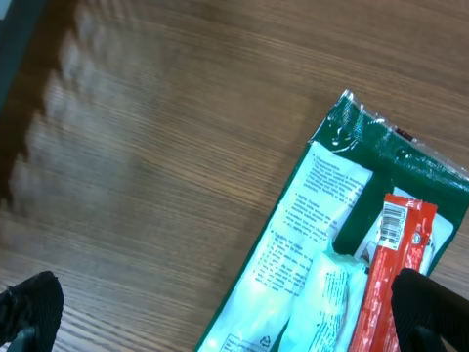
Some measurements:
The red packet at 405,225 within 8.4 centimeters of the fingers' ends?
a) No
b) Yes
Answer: a
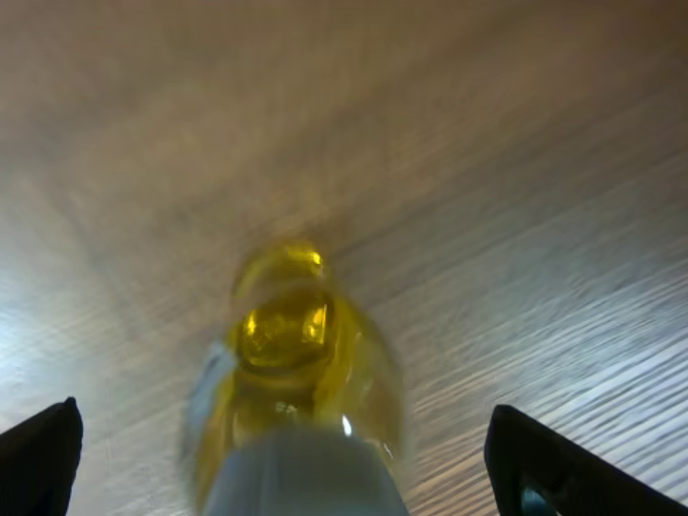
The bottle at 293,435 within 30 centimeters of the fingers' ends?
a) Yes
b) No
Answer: a
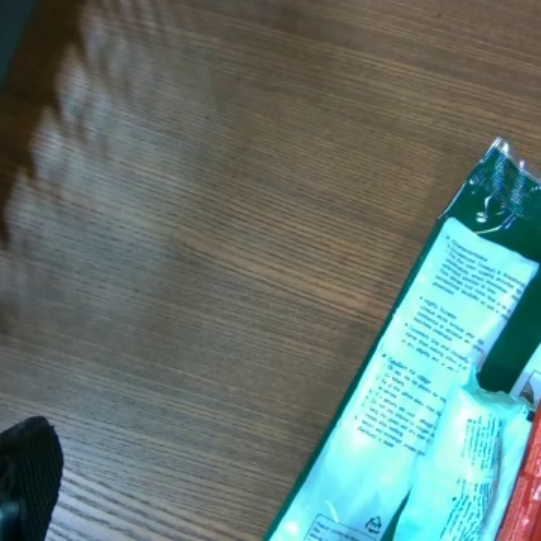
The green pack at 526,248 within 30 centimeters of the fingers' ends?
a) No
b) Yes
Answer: b
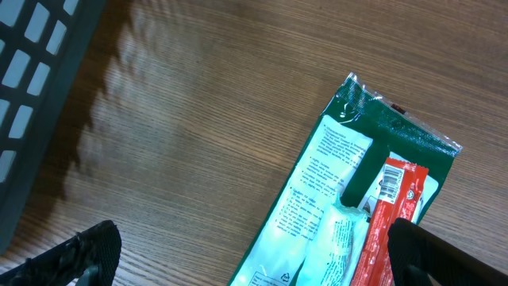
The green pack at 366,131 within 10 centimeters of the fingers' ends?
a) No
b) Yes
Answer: a
